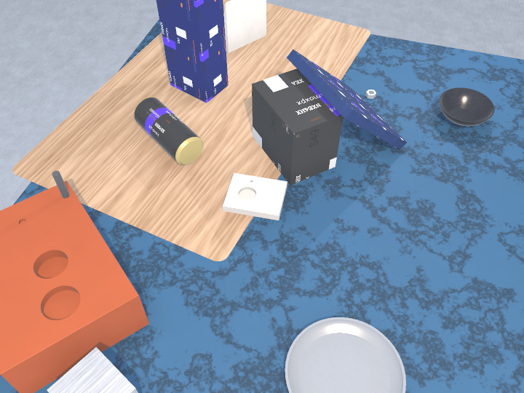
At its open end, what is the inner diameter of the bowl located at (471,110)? approximately 3.4 inches
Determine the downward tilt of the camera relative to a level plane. approximately 50°
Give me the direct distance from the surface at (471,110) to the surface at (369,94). approximately 7.1 inches
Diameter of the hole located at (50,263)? approximately 1.6 inches
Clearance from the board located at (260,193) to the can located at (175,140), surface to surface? approximately 2.7 inches
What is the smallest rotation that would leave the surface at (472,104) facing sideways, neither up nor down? approximately 46°
